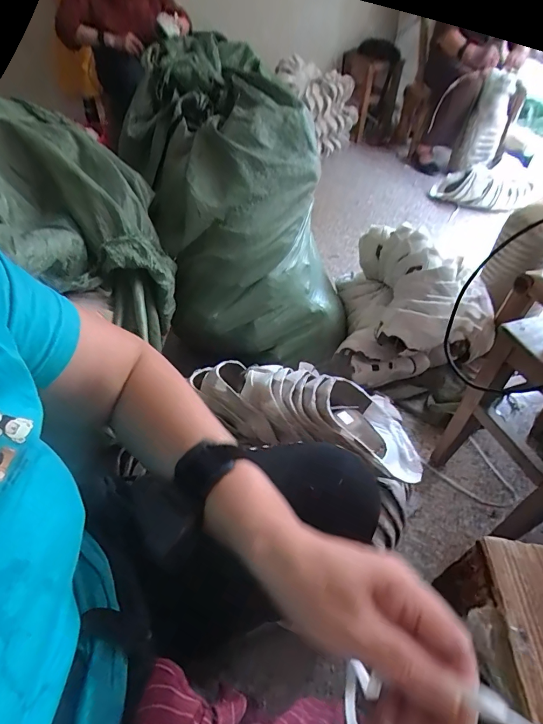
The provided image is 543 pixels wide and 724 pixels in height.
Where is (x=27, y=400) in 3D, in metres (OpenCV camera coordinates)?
(-0.142, 0.022, 0.238)

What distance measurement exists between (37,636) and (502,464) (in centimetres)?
99.5

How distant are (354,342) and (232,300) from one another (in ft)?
1.11

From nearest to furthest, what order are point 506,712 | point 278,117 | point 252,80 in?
point 506,712 < point 278,117 < point 252,80

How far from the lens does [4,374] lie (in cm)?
22.2

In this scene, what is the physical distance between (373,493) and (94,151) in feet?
2.57

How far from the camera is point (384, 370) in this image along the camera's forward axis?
1030mm

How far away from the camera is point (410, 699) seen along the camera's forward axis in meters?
0.22

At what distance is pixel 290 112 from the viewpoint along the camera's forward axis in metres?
0.84

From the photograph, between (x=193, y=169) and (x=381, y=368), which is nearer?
(x=193, y=169)

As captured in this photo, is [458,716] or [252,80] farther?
[252,80]

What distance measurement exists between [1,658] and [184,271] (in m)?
0.76

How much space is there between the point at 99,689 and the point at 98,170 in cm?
80.0

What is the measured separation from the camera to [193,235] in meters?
0.82

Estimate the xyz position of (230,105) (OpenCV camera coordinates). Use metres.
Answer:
(-0.088, -0.556, 0.886)

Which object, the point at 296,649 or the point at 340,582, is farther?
the point at 296,649

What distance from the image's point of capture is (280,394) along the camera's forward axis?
735mm

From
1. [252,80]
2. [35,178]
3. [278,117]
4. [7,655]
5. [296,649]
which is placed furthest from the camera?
[252,80]

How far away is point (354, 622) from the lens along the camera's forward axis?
223 mm

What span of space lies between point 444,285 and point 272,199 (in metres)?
0.44

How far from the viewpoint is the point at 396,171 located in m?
2.34

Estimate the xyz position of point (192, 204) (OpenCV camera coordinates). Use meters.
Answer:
(-0.155, -0.308, 0.802)

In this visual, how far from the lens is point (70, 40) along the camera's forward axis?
1.75 meters
